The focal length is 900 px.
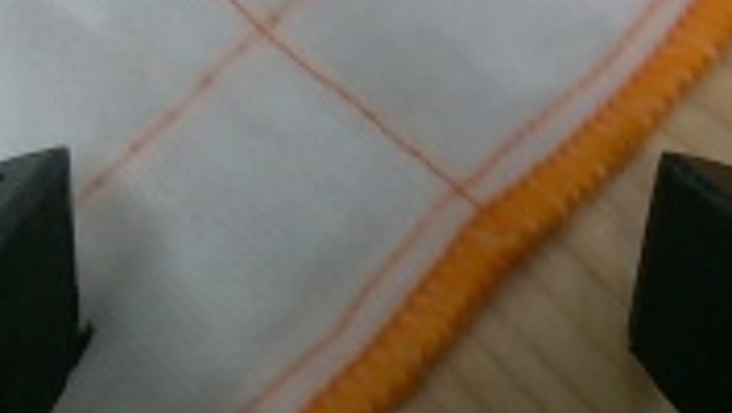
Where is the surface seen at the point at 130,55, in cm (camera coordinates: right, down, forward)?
(-3.2, -2.0, 11.8)

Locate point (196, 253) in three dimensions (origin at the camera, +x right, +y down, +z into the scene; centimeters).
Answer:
(-2.1, 0.6, 11.0)

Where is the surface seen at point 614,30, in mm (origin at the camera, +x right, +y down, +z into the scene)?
(33, -24, 126)

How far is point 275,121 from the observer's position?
117mm

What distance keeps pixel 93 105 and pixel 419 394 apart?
55 mm

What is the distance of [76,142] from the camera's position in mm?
113

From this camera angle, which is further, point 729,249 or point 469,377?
point 469,377

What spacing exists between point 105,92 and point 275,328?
39 millimetres

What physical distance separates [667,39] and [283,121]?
0.05 metres

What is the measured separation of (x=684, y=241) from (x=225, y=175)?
0.180 ft

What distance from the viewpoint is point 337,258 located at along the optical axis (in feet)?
0.37

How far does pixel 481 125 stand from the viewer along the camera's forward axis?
119 millimetres

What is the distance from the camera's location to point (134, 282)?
108 mm

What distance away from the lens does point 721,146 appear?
4.80 inches

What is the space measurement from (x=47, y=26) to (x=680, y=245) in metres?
0.08

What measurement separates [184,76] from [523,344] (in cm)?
5.5

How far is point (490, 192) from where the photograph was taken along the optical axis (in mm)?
116

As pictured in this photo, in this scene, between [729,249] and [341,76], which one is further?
[341,76]

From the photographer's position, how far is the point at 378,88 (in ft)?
0.39

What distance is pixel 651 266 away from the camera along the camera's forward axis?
9.1 cm

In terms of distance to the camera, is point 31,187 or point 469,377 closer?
point 31,187
